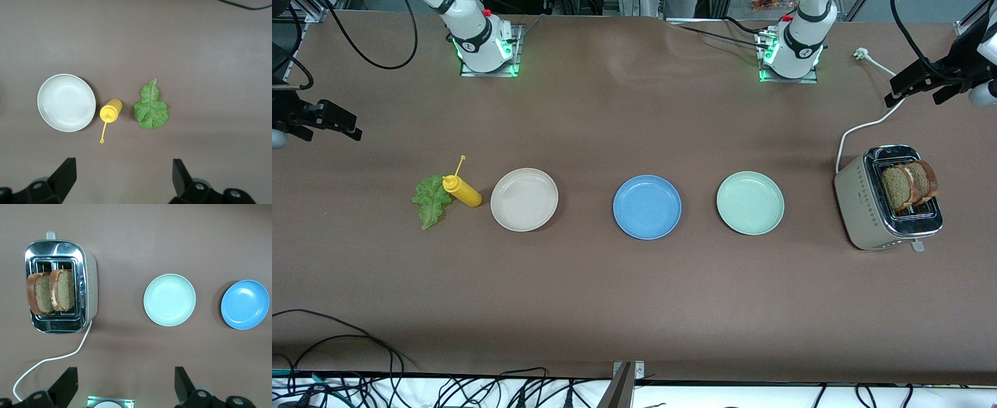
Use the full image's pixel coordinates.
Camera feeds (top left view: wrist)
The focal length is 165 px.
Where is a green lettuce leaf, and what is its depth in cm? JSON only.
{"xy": [151, 108], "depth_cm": 55.4}
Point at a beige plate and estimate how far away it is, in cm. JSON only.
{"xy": [66, 102], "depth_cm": 57.1}
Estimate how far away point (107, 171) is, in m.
0.617
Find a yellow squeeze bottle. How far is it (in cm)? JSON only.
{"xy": [111, 110], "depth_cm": 42.3}
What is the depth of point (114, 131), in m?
0.589
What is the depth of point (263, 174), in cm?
60.6
